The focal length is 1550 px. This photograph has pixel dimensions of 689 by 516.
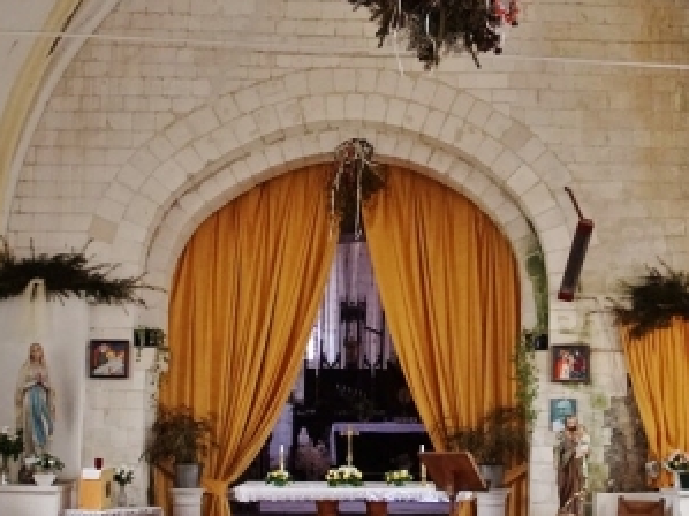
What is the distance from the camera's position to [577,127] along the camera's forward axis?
13727 mm

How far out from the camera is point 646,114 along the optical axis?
45.1 ft

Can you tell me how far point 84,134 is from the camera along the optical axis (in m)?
13.9

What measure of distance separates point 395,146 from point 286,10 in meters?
1.56

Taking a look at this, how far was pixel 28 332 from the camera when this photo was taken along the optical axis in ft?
43.7

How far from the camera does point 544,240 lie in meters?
13.7

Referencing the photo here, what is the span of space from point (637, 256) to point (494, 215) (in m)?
1.41

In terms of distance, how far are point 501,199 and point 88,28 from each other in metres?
3.95

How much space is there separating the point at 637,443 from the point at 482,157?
2.85 metres

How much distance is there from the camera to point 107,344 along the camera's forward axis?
13.6m

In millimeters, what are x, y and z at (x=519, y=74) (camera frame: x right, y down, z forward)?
(1565, -1639, 13807)

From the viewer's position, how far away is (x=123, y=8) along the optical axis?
1400 cm

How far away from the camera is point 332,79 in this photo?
13833 mm

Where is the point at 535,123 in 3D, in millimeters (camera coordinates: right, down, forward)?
(1702, -1201, 13748)

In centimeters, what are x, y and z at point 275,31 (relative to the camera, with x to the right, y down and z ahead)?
(-61, -202, 1389)

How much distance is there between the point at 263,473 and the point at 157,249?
216 inches

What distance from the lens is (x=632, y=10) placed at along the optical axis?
13.8 m

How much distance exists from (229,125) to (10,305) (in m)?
2.42
